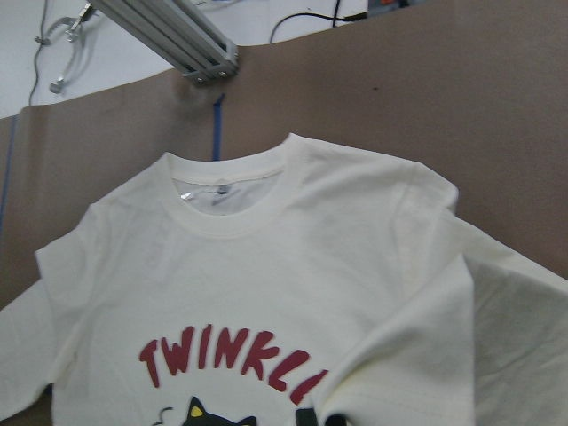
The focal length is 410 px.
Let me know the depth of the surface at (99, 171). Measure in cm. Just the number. 57.8
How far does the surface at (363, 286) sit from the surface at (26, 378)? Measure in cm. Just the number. 49.2
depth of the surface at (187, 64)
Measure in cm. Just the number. 48.3
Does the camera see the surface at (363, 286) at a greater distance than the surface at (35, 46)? no
